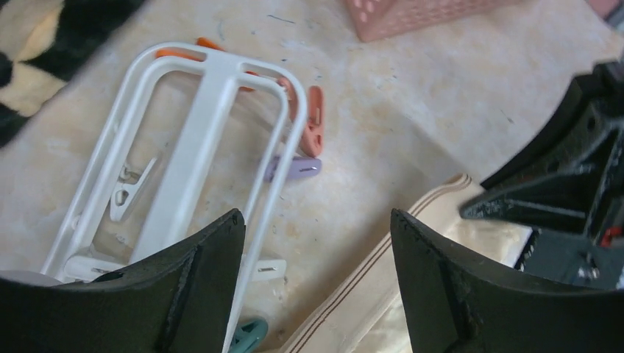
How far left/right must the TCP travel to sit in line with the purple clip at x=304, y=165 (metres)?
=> 0.011 left
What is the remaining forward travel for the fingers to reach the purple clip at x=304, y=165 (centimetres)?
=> 9.5
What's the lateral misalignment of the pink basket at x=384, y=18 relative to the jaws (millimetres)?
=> 54 right
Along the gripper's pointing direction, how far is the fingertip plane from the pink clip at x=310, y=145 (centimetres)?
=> 10.4
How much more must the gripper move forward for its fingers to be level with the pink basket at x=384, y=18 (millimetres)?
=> 184
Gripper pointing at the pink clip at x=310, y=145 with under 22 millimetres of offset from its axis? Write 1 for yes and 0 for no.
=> 0
